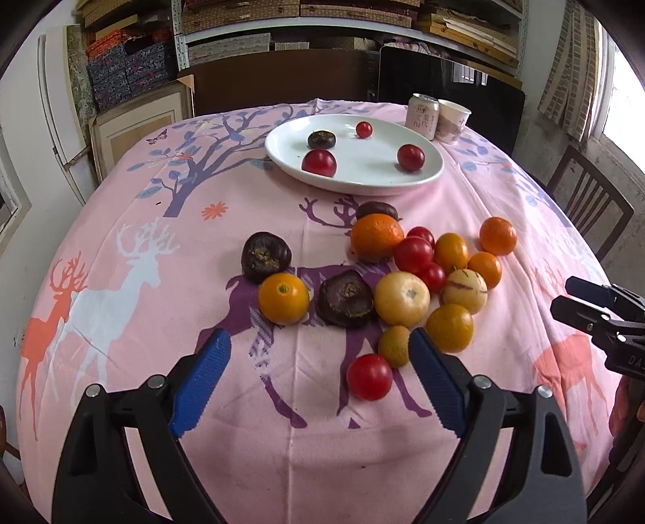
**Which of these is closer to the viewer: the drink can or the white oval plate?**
white oval plate

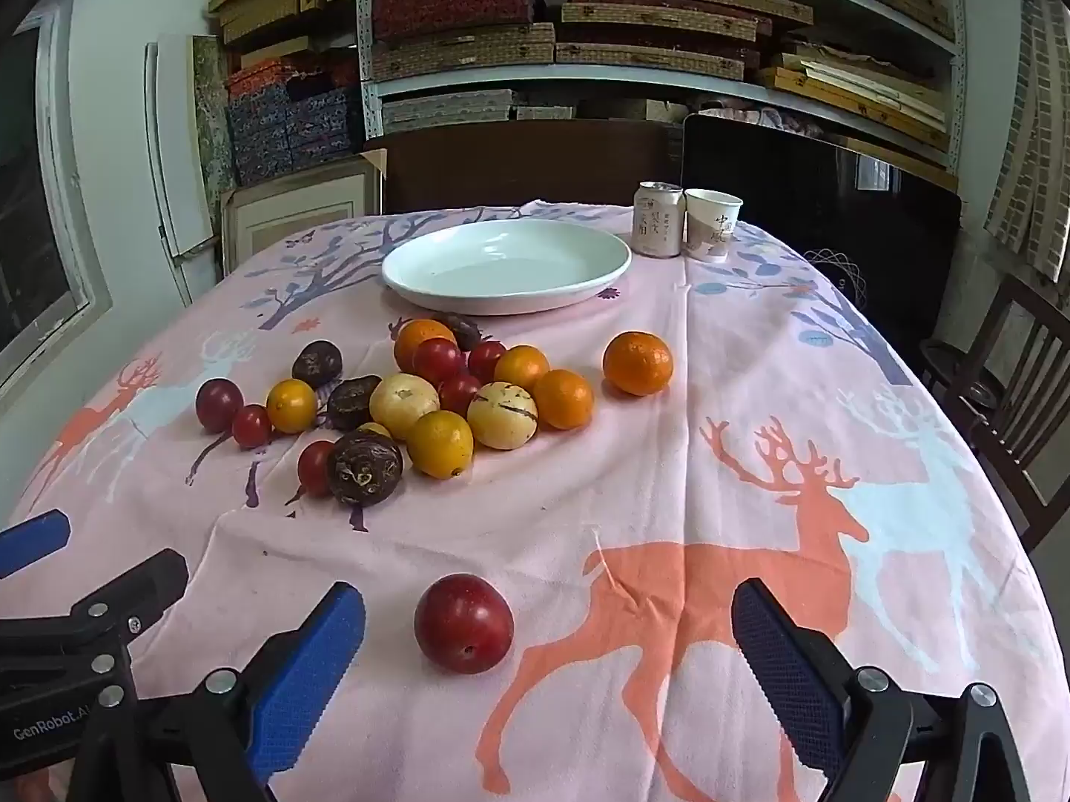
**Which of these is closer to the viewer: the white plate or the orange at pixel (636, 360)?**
orange

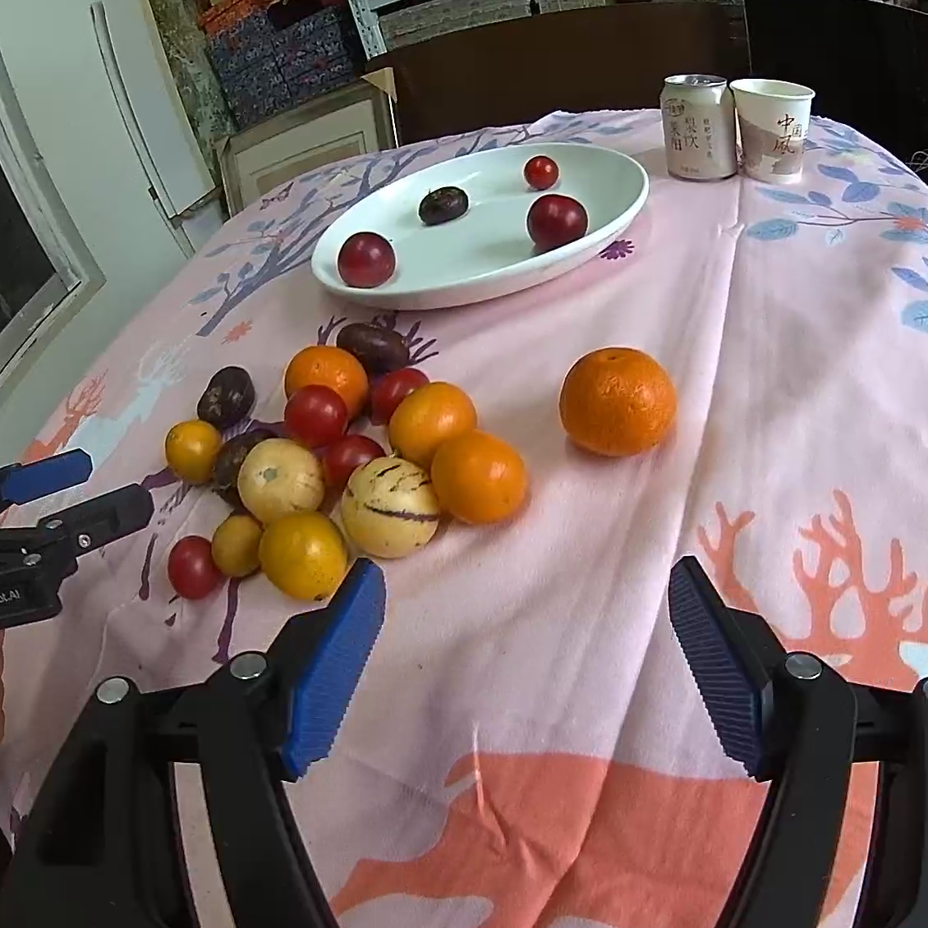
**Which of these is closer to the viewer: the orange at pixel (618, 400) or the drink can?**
orange

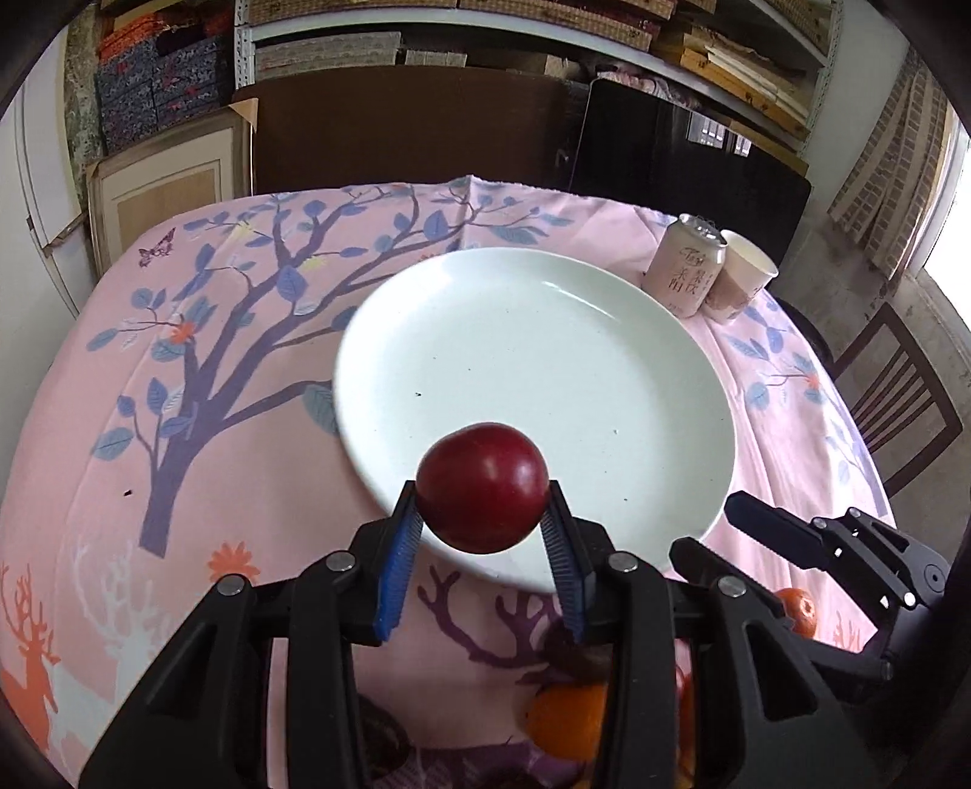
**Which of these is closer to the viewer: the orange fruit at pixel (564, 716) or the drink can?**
orange fruit

